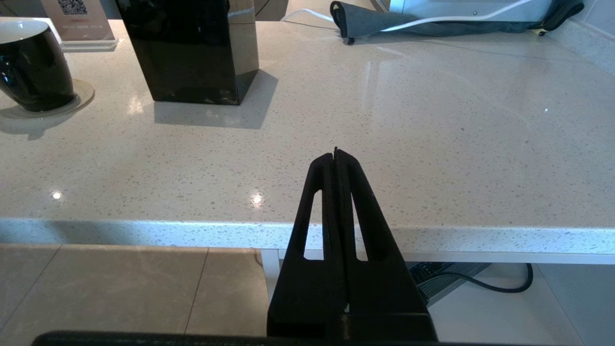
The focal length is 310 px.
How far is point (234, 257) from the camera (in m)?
1.235
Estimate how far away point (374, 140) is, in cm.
40.0
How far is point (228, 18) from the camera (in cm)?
37.4
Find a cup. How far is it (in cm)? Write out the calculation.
Location: (35, 73)
Opposite edges: (37, 20), (37, 111)
Span in the image = 111 - 20 = 91 px
Real span ~ 11.9 cm
Depth = focal length * real span / span in the image = 310 * 11.9 / 91 = 40.5 cm
